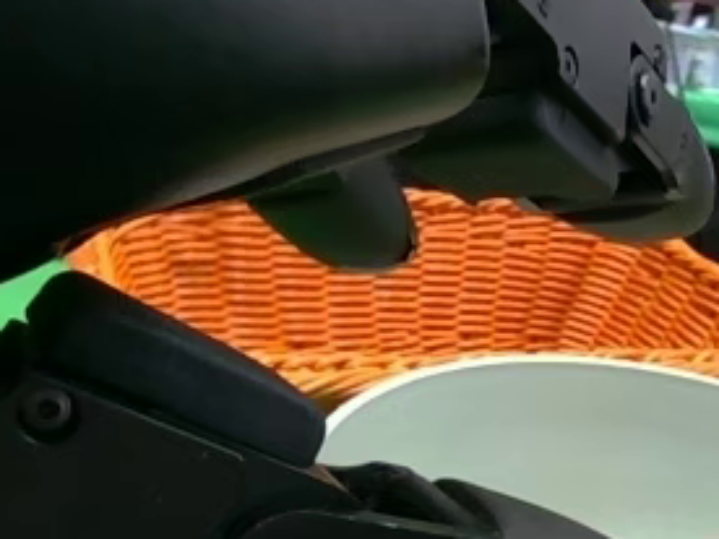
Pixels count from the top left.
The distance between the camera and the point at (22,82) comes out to 75 mm.
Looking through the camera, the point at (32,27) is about 75 mm away.
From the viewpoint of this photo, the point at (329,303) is 502 mm away.
